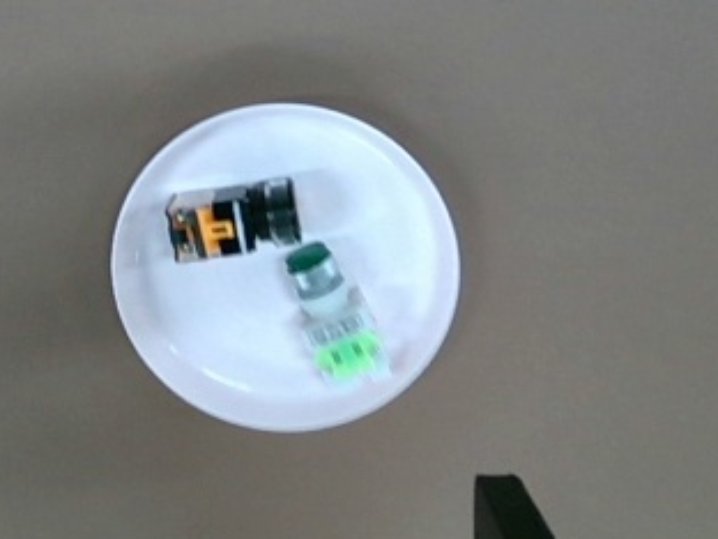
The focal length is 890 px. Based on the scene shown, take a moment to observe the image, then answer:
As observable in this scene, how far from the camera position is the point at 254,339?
1.649ft

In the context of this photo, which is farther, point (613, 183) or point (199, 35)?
point (613, 183)

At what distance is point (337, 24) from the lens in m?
0.45

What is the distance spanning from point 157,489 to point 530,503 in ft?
1.42

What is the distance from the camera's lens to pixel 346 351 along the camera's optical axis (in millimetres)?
484

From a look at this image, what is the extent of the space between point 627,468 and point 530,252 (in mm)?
147

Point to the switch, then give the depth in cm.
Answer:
(233, 226), 44.6 cm

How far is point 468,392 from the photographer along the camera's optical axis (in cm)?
52.4

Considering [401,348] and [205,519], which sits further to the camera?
[205,519]

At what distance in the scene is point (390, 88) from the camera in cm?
46.0

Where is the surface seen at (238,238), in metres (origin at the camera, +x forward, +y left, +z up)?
(0.448, 0.062, 0.016)

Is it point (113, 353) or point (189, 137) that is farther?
point (113, 353)

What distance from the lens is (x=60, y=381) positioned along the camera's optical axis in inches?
20.11

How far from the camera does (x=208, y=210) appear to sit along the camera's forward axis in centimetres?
44.4

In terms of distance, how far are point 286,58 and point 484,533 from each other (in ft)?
1.13

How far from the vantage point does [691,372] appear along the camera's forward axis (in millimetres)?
526

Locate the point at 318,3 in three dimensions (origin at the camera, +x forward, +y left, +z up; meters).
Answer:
(0.442, 0.021, 0.135)

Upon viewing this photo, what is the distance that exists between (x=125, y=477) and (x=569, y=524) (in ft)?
0.87
